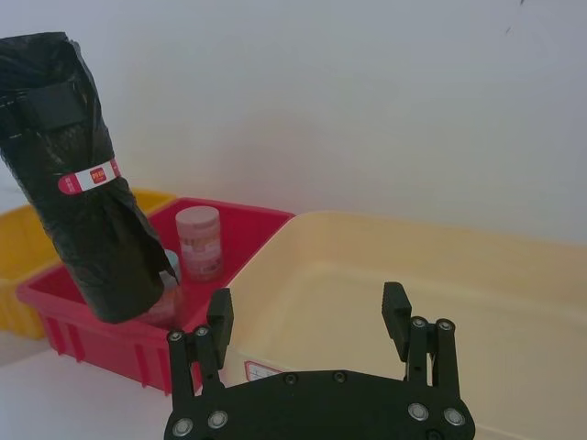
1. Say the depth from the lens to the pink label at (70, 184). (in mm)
174 millimeters.
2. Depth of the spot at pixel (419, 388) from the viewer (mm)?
109 millimeters.
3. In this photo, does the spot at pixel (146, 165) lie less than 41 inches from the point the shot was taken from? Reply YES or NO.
YES.
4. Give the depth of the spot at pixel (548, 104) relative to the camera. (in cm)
36.1 centimeters.
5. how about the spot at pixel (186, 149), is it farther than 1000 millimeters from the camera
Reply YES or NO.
NO.
